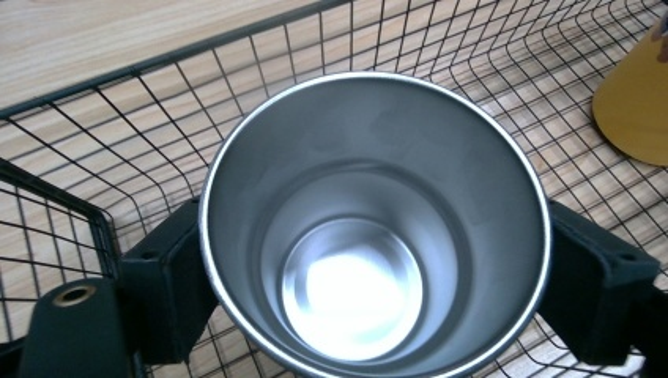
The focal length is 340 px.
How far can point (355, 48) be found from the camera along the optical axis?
207 millimetres

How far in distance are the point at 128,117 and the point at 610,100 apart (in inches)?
10.04

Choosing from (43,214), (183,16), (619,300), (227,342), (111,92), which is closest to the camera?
(619,300)

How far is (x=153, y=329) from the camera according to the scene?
66 millimetres

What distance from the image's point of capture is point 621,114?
166 mm

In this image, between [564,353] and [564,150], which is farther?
[564,150]

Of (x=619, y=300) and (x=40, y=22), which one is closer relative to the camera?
(x=619, y=300)

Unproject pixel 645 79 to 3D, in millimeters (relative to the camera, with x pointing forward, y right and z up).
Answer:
(152, 140, 49)

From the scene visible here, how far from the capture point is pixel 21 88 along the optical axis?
0.641 feet

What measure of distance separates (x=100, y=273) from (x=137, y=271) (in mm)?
119

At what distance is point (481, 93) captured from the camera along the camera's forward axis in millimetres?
193

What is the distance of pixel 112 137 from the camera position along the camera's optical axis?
0.184 m

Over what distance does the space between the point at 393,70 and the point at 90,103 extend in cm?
17.5

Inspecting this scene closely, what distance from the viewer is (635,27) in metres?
0.213

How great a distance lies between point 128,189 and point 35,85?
3.69 inches

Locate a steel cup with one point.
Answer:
(369, 229)

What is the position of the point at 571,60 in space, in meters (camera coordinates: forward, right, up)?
(0.202, 0.143, 0.076)

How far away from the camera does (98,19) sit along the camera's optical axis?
21.4 centimetres
